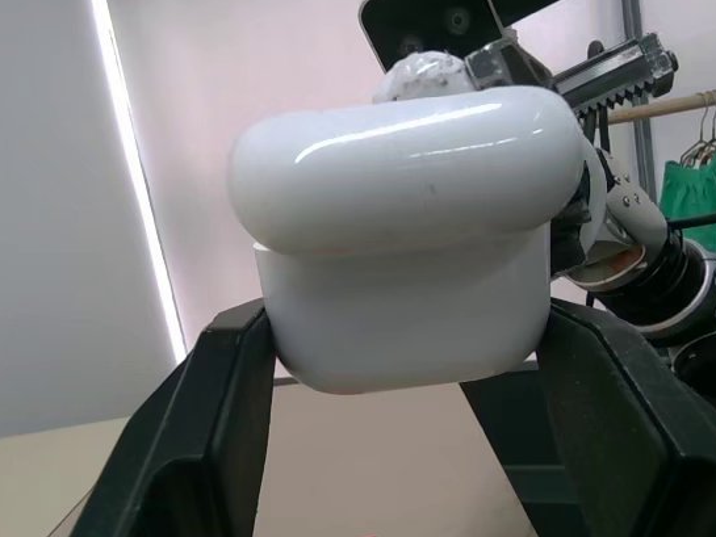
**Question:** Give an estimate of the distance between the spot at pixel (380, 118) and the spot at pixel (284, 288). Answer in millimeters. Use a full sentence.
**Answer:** The distance separating the spot at pixel (380, 118) and the spot at pixel (284, 288) is roughly 32 mm.

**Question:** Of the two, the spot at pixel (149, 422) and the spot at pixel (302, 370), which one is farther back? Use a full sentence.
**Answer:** As for the spot at pixel (149, 422) and the spot at pixel (302, 370), the farther away is the spot at pixel (302, 370).

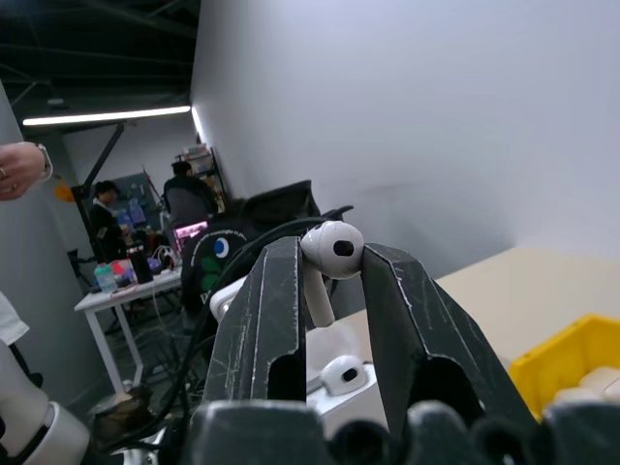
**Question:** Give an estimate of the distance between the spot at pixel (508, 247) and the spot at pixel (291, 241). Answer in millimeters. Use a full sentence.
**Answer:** The distance separating the spot at pixel (508, 247) and the spot at pixel (291, 241) is roughly 959 mm.

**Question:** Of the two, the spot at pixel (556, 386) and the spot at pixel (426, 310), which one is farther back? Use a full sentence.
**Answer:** As for the spot at pixel (556, 386) and the spot at pixel (426, 310), the farther away is the spot at pixel (556, 386).

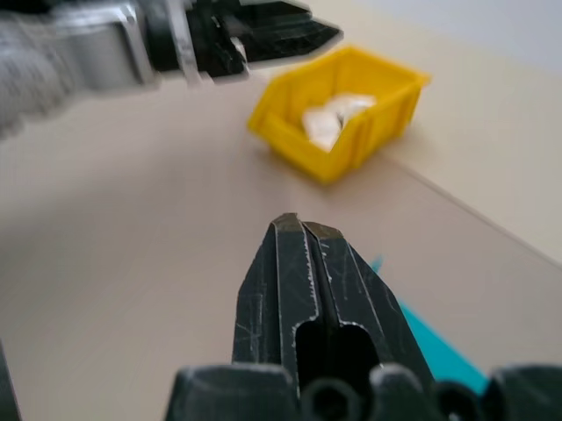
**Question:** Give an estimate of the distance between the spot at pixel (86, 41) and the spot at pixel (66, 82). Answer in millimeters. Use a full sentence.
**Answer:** The distance separating the spot at pixel (86, 41) and the spot at pixel (66, 82) is roughly 35 mm.

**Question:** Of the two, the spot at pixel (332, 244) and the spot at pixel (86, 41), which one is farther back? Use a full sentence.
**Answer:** As for the spot at pixel (332, 244) and the spot at pixel (86, 41), the farther away is the spot at pixel (86, 41).

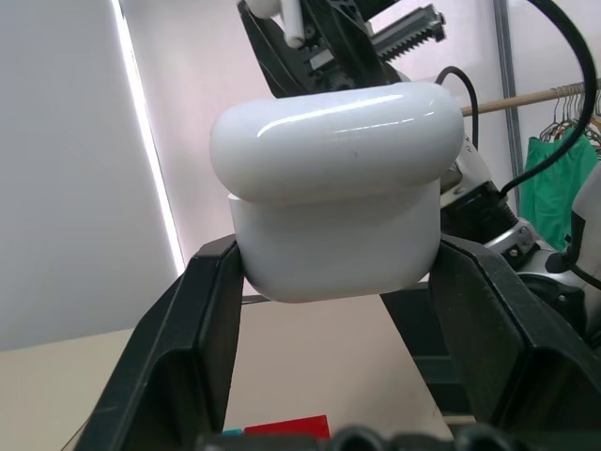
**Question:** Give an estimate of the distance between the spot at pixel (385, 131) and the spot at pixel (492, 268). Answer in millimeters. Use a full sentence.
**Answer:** The distance separating the spot at pixel (385, 131) and the spot at pixel (492, 268) is roughly 35 mm.

